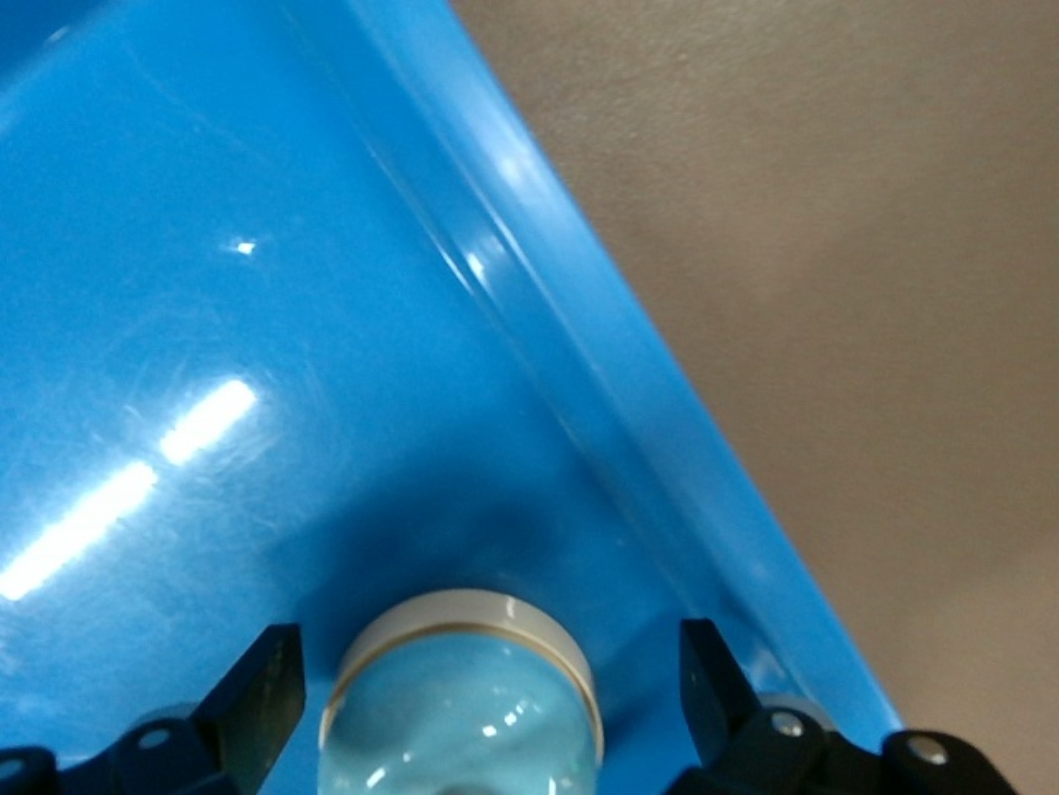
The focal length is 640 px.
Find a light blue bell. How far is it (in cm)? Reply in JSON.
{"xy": [465, 704], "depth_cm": 13.0}
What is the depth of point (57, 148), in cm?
12.7
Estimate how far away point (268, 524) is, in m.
0.14
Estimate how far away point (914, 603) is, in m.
0.16
